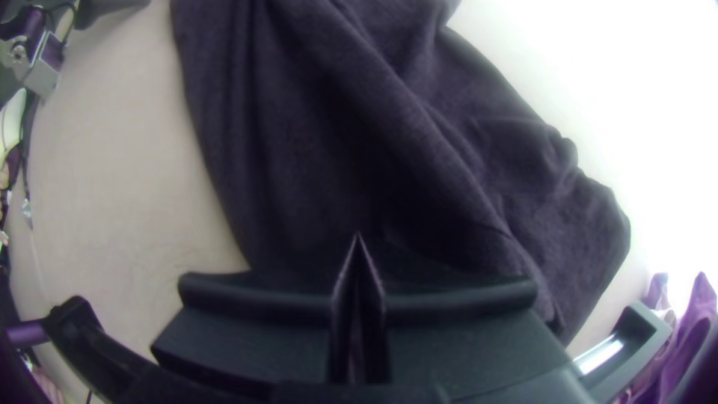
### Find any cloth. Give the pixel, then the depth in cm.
(299, 135), 13.2 centimeters

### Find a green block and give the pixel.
Not visible.

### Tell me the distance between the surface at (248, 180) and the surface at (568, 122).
26.2 centimeters.

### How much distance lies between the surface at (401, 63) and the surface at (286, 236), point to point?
12.1 centimeters.

